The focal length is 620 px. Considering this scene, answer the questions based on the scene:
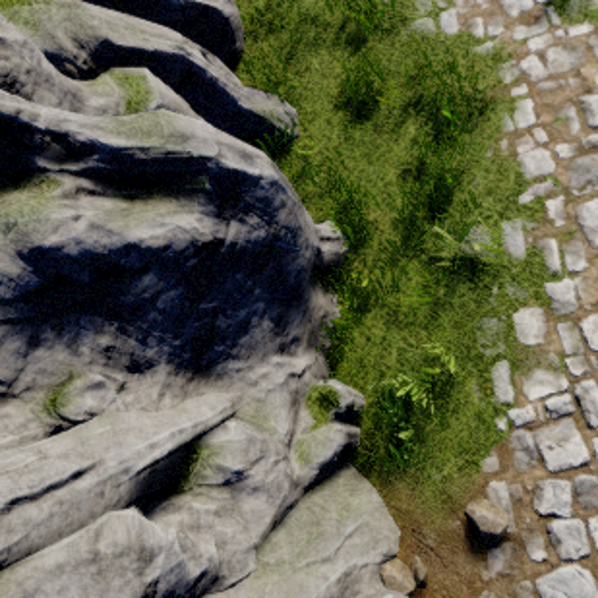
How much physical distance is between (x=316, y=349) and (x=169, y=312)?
1476mm

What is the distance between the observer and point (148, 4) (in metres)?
6.61

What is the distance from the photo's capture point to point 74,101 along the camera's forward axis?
16.7 ft

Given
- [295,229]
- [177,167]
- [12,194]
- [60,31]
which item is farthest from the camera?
[60,31]

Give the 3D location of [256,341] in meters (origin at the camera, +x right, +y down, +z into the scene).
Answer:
(-0.30, 0.30, 4.87)

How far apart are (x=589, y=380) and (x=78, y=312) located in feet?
12.5

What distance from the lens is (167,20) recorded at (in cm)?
679

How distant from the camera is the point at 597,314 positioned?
195 inches

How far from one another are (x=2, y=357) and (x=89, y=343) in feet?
1.56

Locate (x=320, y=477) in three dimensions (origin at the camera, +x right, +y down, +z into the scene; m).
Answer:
(0.19, 1.34, 4.99)

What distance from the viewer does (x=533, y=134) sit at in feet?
18.2

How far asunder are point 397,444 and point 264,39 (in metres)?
5.15

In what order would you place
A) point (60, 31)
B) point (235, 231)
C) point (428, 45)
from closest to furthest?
point (235, 231) → point (60, 31) → point (428, 45)

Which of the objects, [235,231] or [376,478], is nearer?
[235,231]

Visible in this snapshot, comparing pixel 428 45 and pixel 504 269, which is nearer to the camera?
pixel 504 269

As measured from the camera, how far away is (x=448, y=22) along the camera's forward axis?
6.44 m

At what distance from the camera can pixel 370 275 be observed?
18.9 feet

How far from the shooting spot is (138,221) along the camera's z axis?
4.01 metres

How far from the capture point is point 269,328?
4927 mm

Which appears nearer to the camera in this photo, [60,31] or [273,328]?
[273,328]

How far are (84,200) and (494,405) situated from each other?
345 cm

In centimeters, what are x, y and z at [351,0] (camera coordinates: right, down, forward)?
(63, -358, 702)

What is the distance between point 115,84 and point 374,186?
103 inches
